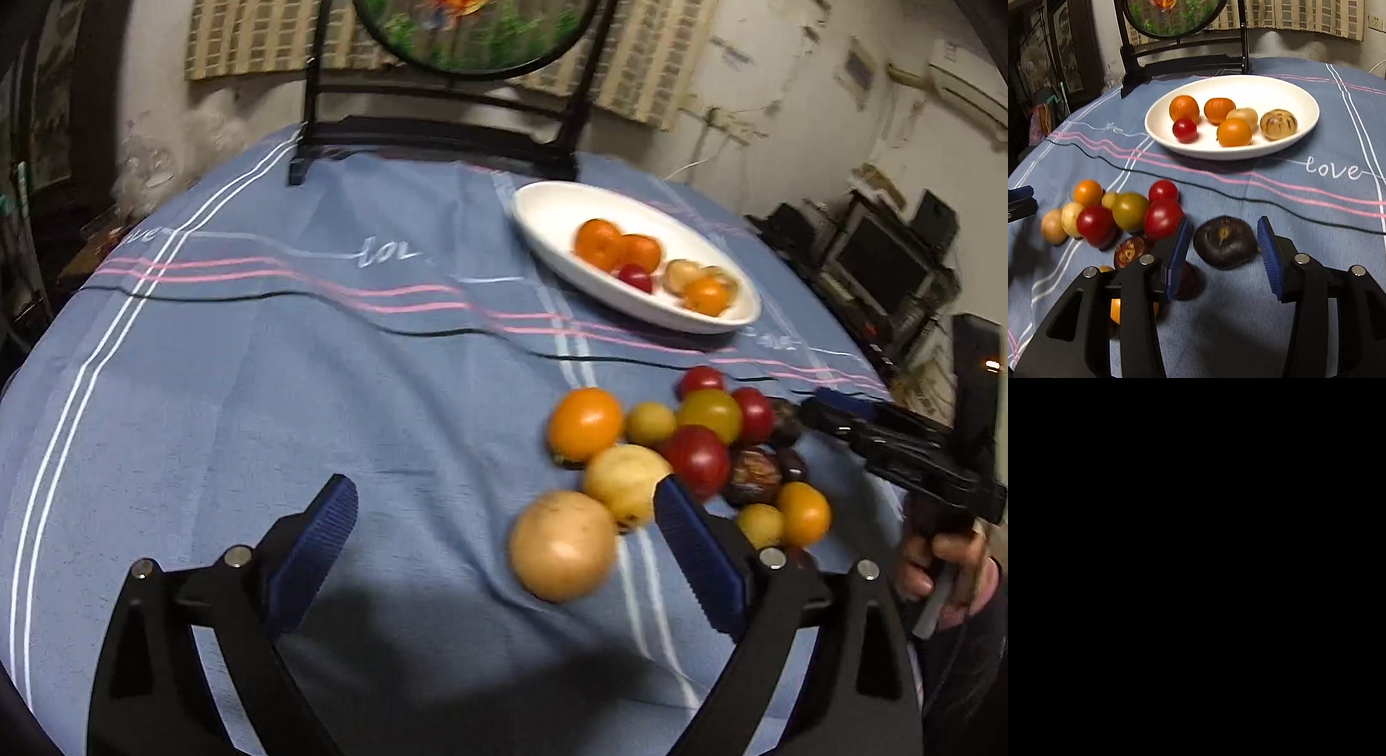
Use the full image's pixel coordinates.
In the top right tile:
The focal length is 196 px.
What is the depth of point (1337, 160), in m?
0.200
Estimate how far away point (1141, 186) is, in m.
0.212
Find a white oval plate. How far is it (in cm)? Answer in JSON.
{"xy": [1258, 88], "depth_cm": 33.7}
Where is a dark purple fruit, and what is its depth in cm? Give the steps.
Pixel: (1226, 242)
Opposite edges: (1198, 256), (1252, 229)
Span in the image = sqrt((1252 - 1198)^2 + (256 - 229)^2) = 60 px
True span: about 4.5 cm
Distance from the camera = focal length * true span / span in the image = 196 * 4.5 / 60 = 14.7 cm
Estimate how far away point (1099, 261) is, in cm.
14.7
